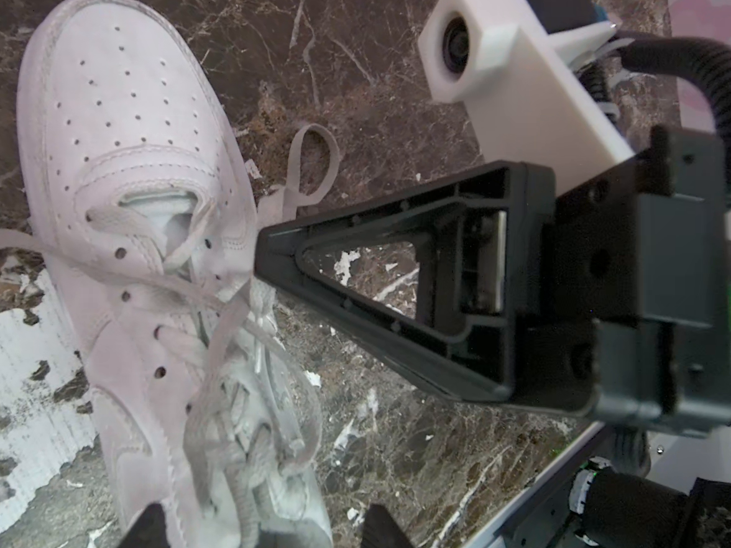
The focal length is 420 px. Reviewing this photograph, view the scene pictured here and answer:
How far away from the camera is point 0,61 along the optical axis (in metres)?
0.150

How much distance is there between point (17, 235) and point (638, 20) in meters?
0.536

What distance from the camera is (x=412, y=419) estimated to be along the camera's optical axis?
1.006ft

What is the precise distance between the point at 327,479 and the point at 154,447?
0.170 m

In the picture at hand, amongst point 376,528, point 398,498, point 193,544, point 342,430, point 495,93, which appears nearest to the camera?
point 376,528

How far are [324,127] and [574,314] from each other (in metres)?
0.178

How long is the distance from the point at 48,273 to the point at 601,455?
47.0 centimetres

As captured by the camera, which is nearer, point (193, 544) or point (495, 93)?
point (193, 544)

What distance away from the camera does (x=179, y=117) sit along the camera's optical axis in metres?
0.146

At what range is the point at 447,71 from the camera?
0.178 metres

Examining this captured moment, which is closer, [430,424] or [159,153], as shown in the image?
[159,153]

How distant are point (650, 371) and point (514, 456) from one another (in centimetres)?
30.2

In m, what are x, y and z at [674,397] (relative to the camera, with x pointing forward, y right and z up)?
(0.104, 0.061, -0.024)

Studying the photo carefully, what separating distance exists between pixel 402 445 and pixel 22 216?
0.265 meters

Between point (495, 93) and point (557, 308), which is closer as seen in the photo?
point (557, 308)

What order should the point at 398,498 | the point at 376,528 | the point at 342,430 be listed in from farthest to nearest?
the point at 398,498 → the point at 342,430 → the point at 376,528

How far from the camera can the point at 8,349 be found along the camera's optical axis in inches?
6.00

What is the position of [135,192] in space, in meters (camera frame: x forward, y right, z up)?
(0.125, -0.076, 0.026)

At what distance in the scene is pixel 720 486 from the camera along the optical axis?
35.5cm

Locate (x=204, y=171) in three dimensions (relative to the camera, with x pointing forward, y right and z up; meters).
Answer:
(0.146, -0.060, 0.036)

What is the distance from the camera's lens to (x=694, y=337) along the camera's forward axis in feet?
0.352

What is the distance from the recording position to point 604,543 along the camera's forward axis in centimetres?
39.1

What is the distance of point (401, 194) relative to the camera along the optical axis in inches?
5.39
